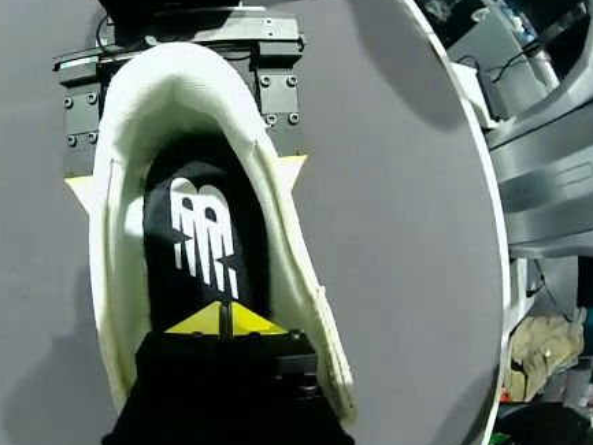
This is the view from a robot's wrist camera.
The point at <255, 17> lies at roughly 11.5cm from the camera.
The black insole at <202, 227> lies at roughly 13.0cm from the camera.
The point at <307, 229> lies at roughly 20.1cm from the camera.
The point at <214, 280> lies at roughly 13.0cm from the camera.
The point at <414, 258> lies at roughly 23.6cm from the camera.
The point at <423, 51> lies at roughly 29.6cm from the camera.
